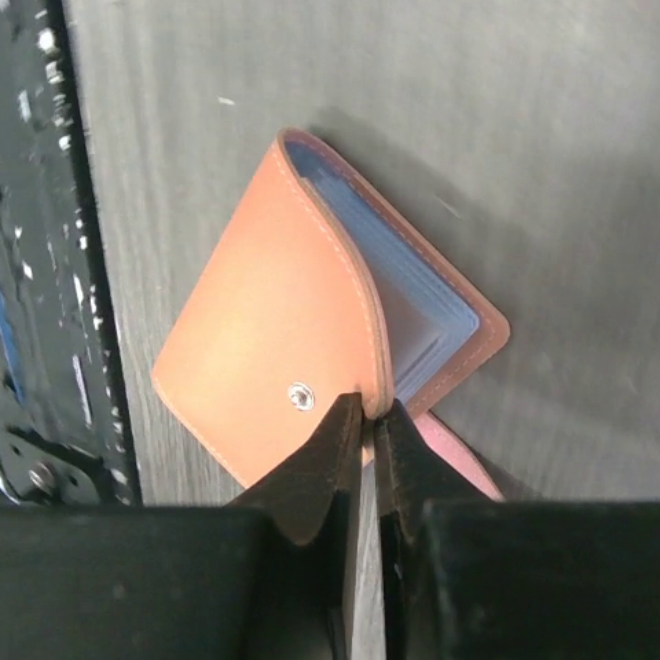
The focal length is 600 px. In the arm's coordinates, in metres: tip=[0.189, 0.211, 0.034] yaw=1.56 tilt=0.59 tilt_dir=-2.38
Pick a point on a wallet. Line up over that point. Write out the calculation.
Wallet: pixel (330, 310)
Where the gripper would land: (408, 360)
Gap right in the picture ≈ -0.010 m
Gap up in the picture ≈ 0.024 m
Picture right, in the arm's axes = (cos(yaw), sin(yaw)) = (cos(1.56), sin(1.56)) = (0.011, 1.000)
Picture up, in the arm's axes = (-sin(yaw), cos(yaw)) = (-1.000, 0.011)
Move = gap right · picture right + gap up · picture up = -0.010 · (0.011, 1.000) + 0.024 · (-1.000, 0.011) = (-0.024, -0.010) m
Goal = tip + move = (0.189, 0.211) + (-0.024, -0.010) = (0.165, 0.201) m
Length of the move = √((-0.024)² + (-0.010)²) = 0.026 m
Lined up already (within 0.02 m)? 0.026 ≥ 0.02, so no
